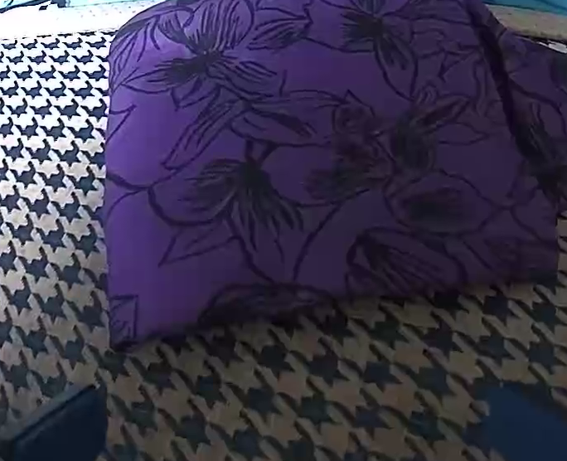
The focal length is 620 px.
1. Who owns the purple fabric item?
Can't tell from the photo
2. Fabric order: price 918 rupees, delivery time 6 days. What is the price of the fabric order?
918 rupees
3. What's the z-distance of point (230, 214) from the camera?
Maybe 0.290 m.
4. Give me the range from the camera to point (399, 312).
It's about 0.288 m away.
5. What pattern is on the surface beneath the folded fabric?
A dark and light houndstooth check
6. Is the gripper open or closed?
The gripper looks open, with its two blue fingers wide apart.
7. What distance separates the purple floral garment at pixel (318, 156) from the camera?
Close to 0.306 m.
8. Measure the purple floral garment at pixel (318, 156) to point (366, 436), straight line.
Roughly 0.137 m.
